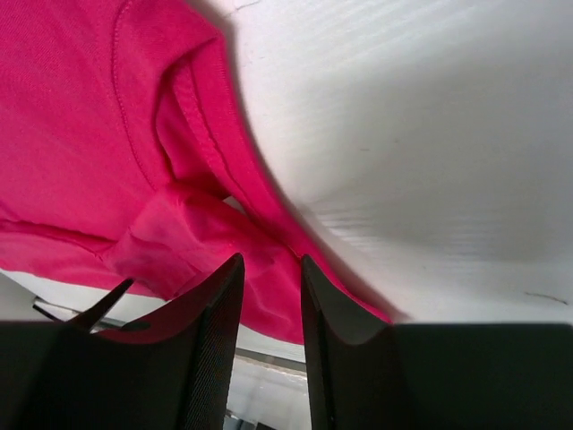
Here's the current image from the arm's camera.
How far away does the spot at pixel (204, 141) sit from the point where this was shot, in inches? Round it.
6 inches.
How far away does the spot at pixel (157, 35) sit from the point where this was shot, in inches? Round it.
4 inches.
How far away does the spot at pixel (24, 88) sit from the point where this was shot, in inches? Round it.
7 inches.
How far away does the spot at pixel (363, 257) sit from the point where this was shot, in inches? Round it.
7 inches.
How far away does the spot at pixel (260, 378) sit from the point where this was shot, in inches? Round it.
18 inches.
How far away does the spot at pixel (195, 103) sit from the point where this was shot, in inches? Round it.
5 inches.
